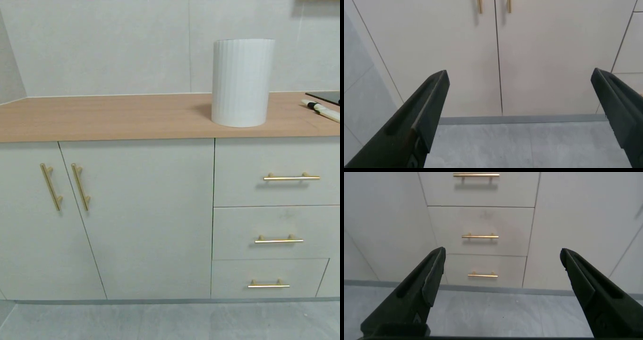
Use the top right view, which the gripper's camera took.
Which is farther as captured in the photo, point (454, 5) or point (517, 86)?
point (517, 86)

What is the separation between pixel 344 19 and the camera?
565 mm

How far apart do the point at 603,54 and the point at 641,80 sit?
0.767 feet

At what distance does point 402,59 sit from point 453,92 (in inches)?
8.53

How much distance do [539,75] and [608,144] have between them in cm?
47.1

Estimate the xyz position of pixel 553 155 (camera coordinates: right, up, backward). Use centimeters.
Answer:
(25.8, -30.8, -80.6)

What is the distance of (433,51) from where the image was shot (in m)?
0.650

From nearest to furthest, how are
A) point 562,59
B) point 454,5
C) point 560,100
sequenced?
point 454,5
point 562,59
point 560,100

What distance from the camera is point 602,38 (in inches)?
23.34

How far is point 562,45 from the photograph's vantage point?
617 millimetres

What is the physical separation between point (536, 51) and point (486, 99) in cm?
28.9

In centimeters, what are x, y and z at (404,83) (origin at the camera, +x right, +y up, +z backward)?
(-33.5, 0.2, -74.3)

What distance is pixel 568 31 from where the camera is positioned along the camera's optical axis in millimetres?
584

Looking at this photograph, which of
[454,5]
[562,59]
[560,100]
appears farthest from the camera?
[560,100]

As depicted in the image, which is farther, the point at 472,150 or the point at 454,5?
the point at 472,150

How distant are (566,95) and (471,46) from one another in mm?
428

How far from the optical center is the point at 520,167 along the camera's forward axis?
0.781m

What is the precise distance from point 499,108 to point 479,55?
275 mm

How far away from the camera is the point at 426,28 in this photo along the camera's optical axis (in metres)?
0.597

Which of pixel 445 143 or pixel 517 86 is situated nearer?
pixel 517 86

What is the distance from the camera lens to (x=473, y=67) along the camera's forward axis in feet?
2.256

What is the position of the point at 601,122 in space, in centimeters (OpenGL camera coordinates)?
(53.1, -19.0, -89.4)

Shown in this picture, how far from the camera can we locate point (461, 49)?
64.1 centimetres
